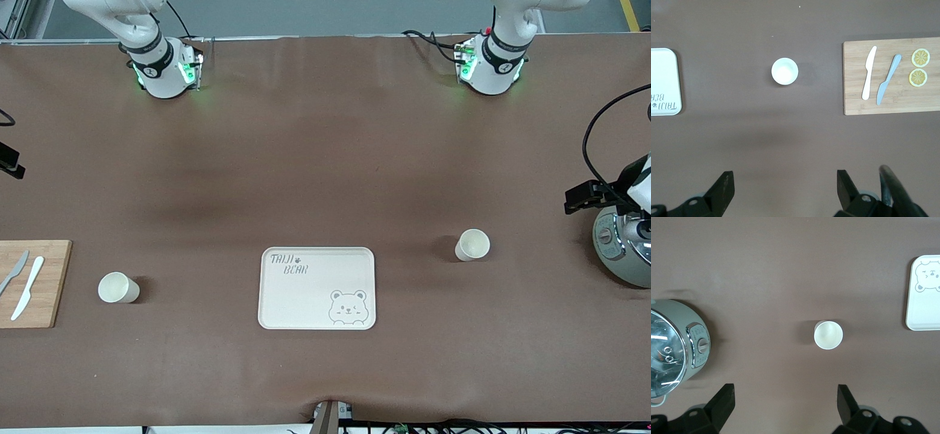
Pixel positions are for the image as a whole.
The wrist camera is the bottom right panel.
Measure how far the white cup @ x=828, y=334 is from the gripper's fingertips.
39.9 cm.

